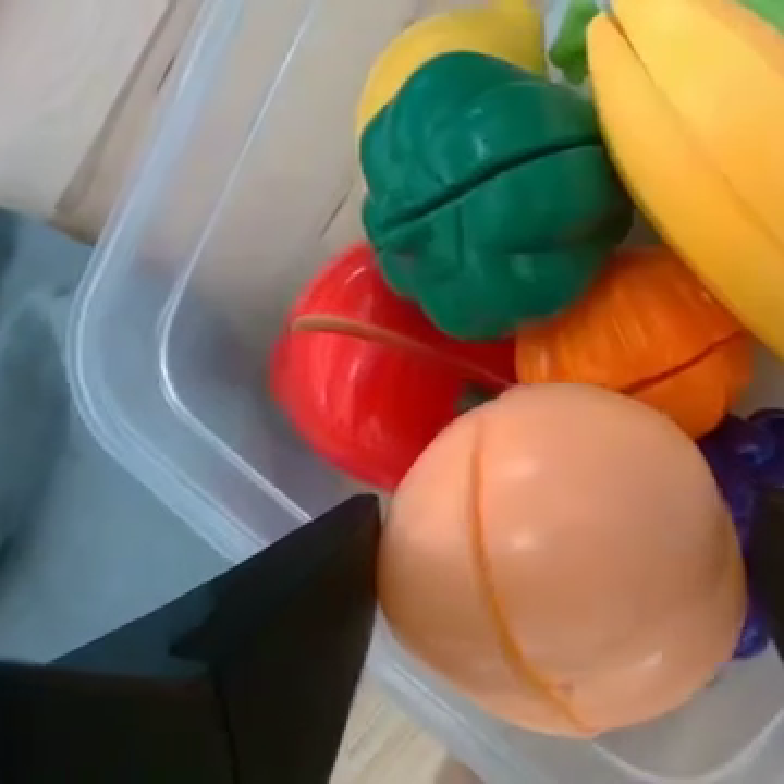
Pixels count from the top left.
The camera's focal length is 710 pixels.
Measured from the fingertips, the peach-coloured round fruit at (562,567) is 2 cm away.
